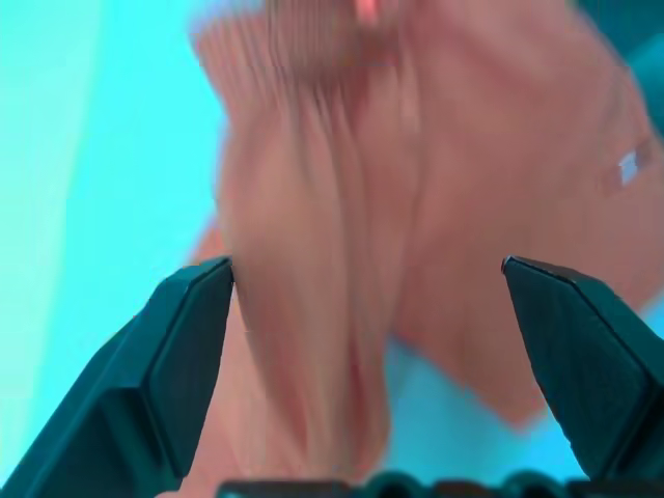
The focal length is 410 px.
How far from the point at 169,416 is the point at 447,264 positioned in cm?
13.9

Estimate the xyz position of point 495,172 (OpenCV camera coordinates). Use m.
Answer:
(0.074, -0.035, 0.187)

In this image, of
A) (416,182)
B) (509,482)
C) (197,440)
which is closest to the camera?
(509,482)

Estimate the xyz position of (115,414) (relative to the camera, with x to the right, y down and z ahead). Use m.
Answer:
(-0.033, 0.025, 0.062)

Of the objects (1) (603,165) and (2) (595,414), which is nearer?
(2) (595,414)

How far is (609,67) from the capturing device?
0.19 m

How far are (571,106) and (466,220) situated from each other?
76 millimetres

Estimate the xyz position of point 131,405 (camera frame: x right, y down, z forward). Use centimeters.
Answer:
(-3.1, 2.4, 6.2)

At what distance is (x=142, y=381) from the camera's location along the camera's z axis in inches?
2.42

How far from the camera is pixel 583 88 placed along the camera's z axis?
0.19 metres

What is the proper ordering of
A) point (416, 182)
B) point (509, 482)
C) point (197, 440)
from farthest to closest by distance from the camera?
point (416, 182) → point (197, 440) → point (509, 482)

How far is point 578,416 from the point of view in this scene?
0.08m

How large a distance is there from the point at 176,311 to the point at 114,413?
0.061 feet

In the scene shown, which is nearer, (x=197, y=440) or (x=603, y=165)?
(x=197, y=440)

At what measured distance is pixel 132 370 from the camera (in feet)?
0.21

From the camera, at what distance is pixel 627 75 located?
0.622ft

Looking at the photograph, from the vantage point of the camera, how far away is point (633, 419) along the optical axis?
6.4 centimetres

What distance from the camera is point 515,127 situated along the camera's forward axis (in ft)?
0.63

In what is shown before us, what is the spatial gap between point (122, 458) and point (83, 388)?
0.01 metres

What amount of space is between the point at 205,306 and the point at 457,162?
14.0 centimetres

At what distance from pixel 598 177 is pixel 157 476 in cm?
20.6

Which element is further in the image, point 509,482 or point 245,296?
point 245,296

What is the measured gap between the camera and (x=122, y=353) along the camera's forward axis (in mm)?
66
